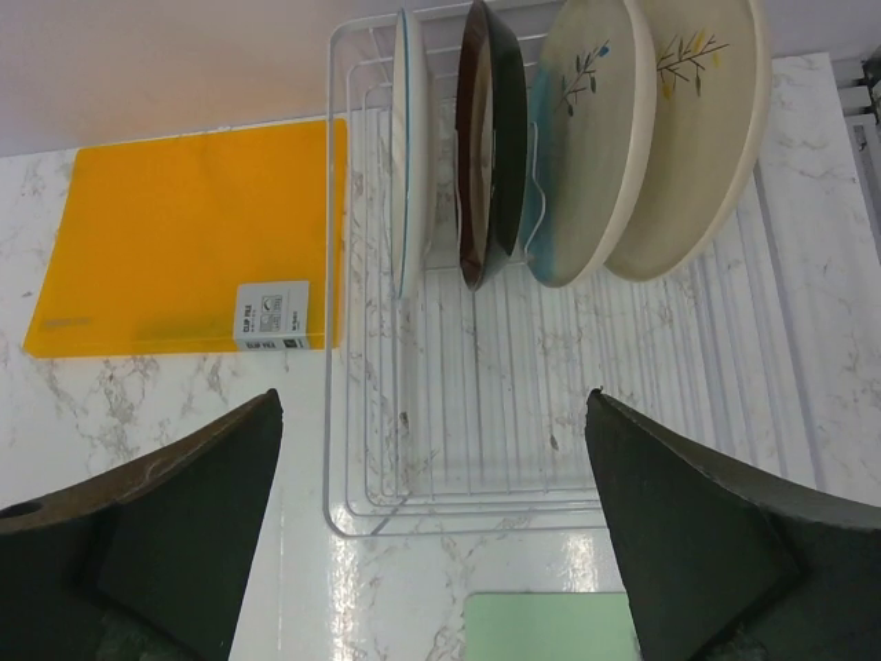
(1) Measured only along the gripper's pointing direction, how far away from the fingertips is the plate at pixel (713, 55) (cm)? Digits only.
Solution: 25.7
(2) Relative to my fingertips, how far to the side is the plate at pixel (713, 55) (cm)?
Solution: right: 17.2
